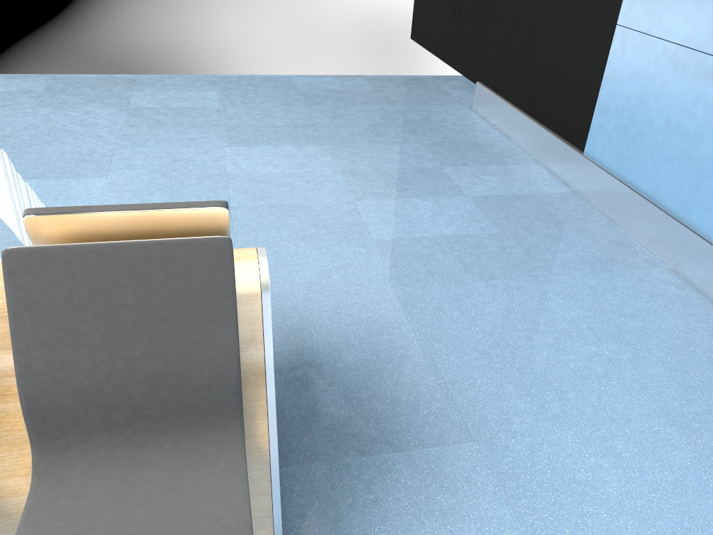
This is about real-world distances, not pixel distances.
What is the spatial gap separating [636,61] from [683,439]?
2226 mm

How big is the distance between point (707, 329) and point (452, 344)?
1.20m

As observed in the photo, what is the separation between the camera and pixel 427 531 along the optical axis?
1.81m

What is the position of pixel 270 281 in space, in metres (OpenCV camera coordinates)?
(-0.41, 0.07, 2.93)

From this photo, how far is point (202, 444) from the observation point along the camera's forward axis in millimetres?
1524

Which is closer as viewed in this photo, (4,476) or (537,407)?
(4,476)

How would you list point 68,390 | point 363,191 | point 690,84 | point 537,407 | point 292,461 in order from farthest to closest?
point 363,191, point 690,84, point 537,407, point 292,461, point 68,390

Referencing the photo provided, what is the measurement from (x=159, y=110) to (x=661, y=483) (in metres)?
4.48

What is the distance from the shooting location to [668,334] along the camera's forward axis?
2.75 meters

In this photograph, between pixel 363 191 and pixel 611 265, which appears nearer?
pixel 611 265

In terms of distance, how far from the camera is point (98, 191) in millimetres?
3675

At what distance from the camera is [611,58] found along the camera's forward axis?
3.69 metres

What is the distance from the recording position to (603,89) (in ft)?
12.4

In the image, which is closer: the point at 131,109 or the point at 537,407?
the point at 537,407

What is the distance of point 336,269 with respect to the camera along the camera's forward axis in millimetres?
3060

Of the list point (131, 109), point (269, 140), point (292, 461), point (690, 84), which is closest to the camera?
point (292, 461)

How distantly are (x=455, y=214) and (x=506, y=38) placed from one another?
9.14ft

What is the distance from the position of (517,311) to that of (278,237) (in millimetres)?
1306

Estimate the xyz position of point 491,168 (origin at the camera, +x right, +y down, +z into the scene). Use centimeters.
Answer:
(96, -70, 437)

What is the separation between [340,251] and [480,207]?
105 centimetres

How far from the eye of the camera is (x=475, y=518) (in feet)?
6.11

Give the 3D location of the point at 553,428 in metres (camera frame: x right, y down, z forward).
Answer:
(0.70, 0.57, 2.21)

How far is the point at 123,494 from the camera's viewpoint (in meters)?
1.41
